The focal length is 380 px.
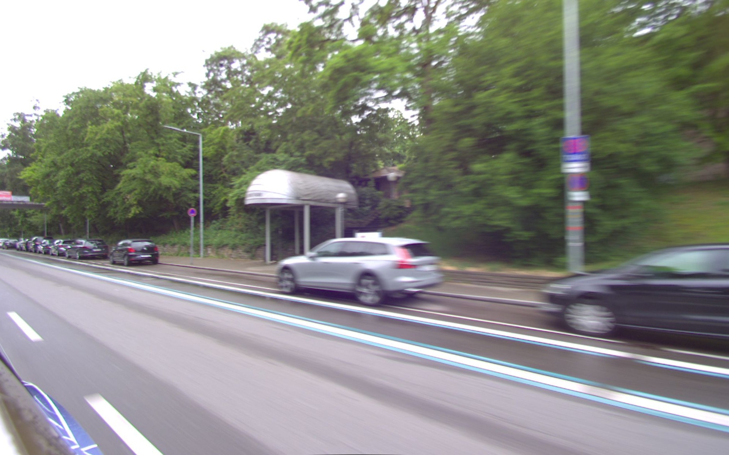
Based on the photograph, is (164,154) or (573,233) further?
(164,154)

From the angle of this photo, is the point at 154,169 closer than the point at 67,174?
Yes

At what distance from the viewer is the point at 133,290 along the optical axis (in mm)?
11148

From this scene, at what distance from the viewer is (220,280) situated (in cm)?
1416

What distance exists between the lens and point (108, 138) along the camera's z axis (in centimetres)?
3118

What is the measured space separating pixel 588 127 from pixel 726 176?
10604 millimetres

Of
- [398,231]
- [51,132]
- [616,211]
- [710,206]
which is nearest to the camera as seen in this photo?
[616,211]

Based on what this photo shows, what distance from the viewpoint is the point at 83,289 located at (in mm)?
11494

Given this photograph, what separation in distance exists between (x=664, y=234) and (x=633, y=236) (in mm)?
790

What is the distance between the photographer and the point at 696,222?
1193cm

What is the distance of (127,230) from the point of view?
1471 inches

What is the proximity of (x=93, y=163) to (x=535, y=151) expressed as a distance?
33023mm

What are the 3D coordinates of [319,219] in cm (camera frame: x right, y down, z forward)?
(-256, -43, 2427)

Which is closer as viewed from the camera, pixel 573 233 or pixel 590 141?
pixel 590 141

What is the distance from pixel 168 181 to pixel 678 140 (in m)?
27.6

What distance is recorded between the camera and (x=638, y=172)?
11796 mm

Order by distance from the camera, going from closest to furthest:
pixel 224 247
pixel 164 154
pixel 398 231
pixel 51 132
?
pixel 398 231 → pixel 224 247 → pixel 164 154 → pixel 51 132

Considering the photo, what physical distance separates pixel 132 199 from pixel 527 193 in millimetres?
27536

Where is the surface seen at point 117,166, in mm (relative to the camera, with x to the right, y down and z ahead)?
(-25228, -6042, 39552)

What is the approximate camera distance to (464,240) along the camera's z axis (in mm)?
15897

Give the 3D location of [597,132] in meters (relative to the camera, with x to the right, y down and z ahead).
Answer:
(5.94, -2.28, 9.42)

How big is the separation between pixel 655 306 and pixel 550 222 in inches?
212

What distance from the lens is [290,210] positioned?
2039 centimetres
